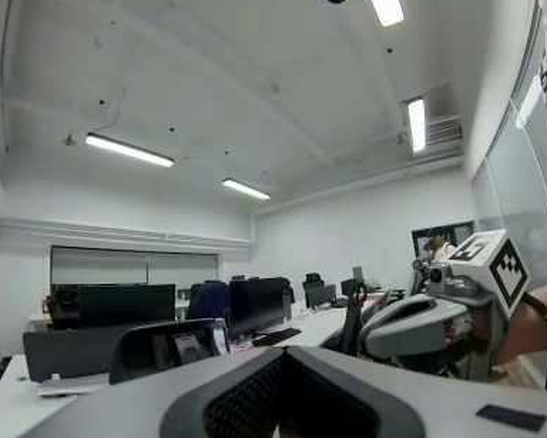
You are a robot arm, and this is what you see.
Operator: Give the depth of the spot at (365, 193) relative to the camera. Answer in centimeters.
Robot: 449.2
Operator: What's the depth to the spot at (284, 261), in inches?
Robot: 210.9
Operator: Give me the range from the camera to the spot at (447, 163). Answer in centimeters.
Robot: 330.6
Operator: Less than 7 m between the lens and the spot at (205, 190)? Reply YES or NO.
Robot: YES
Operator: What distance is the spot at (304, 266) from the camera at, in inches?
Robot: 197.6
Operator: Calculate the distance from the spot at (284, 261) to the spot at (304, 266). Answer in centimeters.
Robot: 57.7
